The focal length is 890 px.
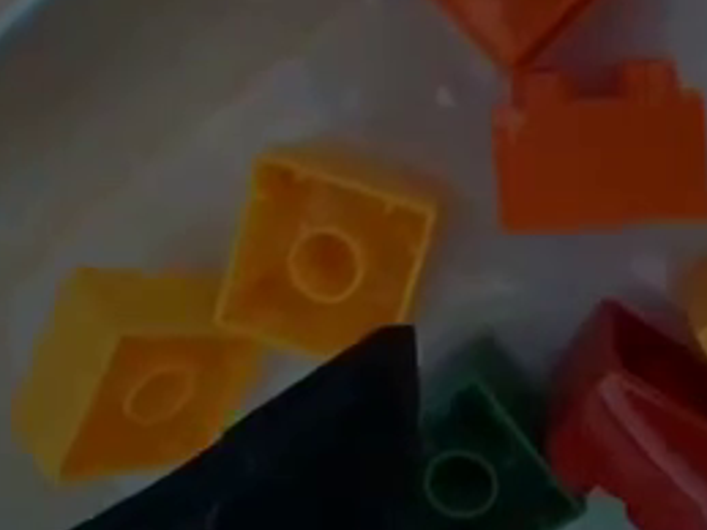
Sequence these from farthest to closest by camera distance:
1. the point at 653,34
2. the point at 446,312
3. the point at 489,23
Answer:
the point at 446,312 > the point at 653,34 > the point at 489,23

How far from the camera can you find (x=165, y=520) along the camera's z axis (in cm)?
6.5

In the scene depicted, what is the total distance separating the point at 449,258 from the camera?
0.170 m

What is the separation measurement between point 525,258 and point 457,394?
3.0 centimetres

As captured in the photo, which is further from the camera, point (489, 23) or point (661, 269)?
point (661, 269)

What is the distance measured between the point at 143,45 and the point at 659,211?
0.104m

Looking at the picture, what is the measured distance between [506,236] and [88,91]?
87 millimetres

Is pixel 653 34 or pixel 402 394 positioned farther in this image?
pixel 653 34

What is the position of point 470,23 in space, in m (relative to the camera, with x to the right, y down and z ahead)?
(0.018, -0.036, 0.131)

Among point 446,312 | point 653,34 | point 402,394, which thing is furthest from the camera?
point 446,312

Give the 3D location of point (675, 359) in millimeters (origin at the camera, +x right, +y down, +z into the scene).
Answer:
(57, 17, 152)

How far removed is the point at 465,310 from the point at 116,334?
6.3 centimetres

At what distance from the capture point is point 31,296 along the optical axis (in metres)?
0.198

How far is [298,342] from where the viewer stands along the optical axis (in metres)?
0.160

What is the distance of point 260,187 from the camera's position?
0.153 m

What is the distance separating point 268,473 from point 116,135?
0.127 metres

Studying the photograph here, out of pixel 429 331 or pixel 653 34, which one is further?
pixel 429 331

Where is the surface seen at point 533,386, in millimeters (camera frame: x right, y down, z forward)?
(35, 23, 168)

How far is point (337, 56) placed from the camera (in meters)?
0.167

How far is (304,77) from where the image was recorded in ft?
0.557

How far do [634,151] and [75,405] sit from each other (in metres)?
0.102

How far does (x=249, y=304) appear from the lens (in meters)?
0.160

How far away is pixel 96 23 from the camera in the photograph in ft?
0.582
